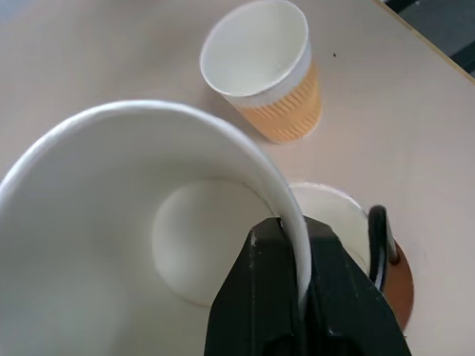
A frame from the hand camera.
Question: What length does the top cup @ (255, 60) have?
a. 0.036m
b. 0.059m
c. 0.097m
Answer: c

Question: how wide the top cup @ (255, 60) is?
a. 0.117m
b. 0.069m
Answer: b

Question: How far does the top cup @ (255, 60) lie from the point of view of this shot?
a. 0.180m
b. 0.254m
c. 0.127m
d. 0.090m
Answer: b

